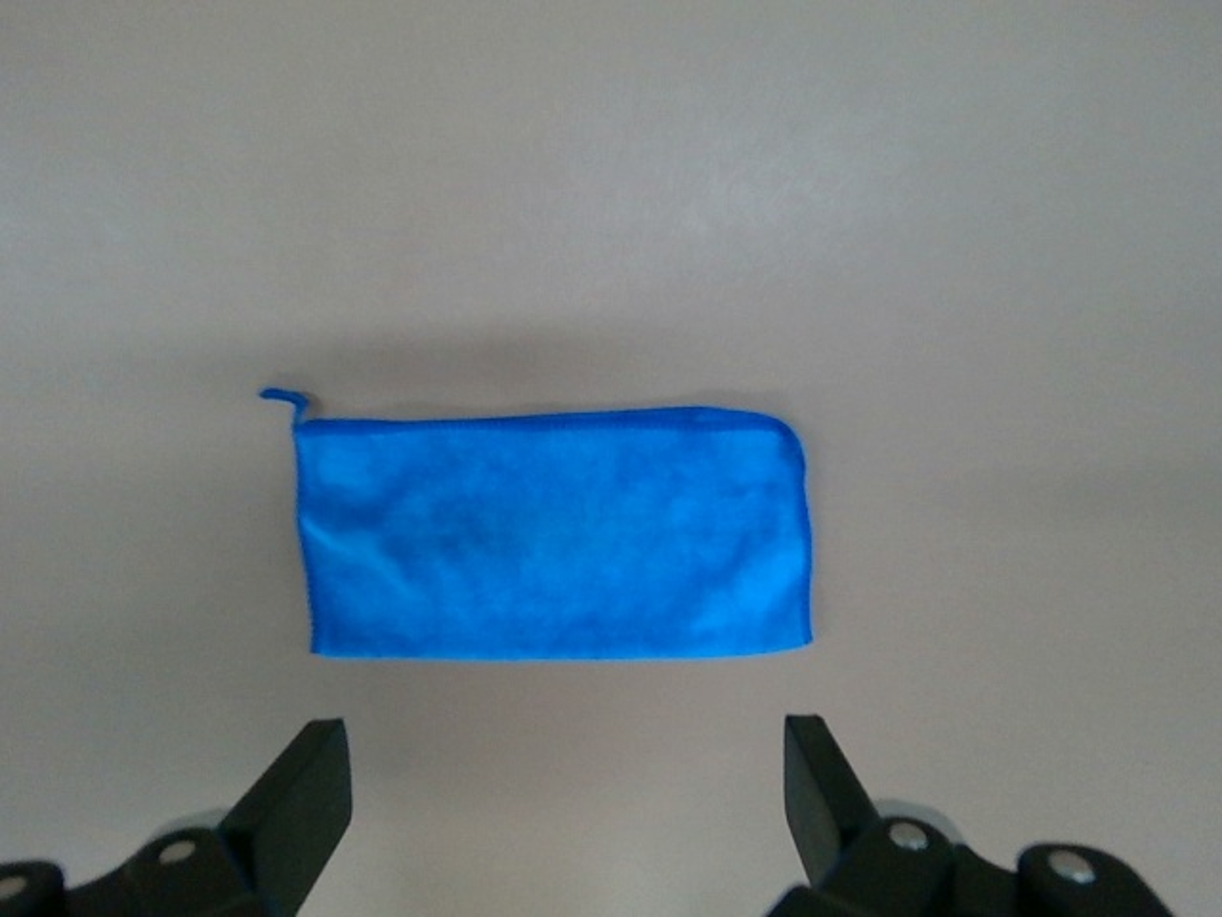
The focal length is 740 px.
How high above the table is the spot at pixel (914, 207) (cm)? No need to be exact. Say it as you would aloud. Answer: Zero centimetres.
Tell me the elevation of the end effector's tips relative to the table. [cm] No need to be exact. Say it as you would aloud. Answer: Twenty-six centimetres.
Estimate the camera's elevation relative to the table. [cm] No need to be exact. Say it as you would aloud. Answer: Forty-one centimetres.
